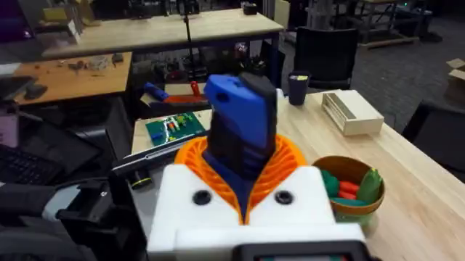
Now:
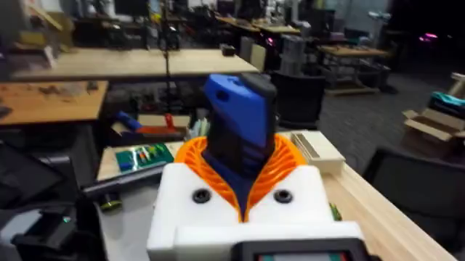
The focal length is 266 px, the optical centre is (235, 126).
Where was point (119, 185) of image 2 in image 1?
[147, 162]
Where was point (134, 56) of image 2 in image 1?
[155, 23]
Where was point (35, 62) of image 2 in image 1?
[61, 39]
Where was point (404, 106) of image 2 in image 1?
[448, 55]
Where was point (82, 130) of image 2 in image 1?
[114, 102]
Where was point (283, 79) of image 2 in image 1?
[310, 35]
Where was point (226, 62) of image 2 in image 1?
[248, 22]
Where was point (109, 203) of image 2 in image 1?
[138, 180]
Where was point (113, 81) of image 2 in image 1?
[137, 52]
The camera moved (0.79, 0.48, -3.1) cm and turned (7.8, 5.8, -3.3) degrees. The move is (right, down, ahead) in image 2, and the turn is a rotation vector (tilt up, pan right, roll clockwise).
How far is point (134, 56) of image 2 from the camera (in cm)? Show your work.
In image 1: (155, 23)
Lens distortion: small
Without the rotation = (155, 23) rotated by (-7.8, -5.8, 3.3) degrees = (134, 55)
Disparity in y = 55 − 56 = -1 px, too small to triangulate
Depth ≈ 288.9 cm
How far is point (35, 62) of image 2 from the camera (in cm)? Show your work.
In image 1: (61, 39)
Lens distortion: small
Without the rotation = (61, 39) rotated by (-7.8, -5.8, 3.3) degrees = (32, 62)
Disparity in x = 32 − 35 = -3 px, too small to triangulate
Depth ≈ 242.4 cm
